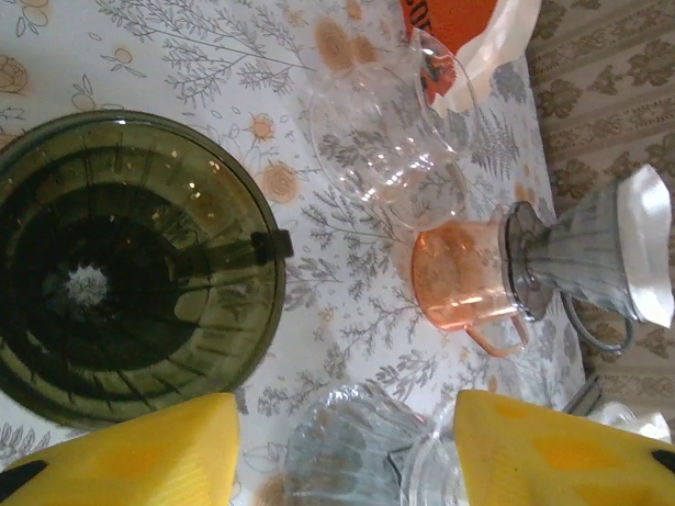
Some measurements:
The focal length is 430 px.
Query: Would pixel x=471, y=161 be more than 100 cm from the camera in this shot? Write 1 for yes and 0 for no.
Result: 0
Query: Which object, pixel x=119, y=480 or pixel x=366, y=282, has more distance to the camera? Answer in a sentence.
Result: Pixel x=366, y=282 is further.
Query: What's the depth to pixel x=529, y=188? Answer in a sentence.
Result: I'd estimate 62.4 cm.
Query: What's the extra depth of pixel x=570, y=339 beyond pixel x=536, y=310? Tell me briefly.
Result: Roughly 32.1 cm farther from the camera.
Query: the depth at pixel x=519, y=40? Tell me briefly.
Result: About 39.8 cm.
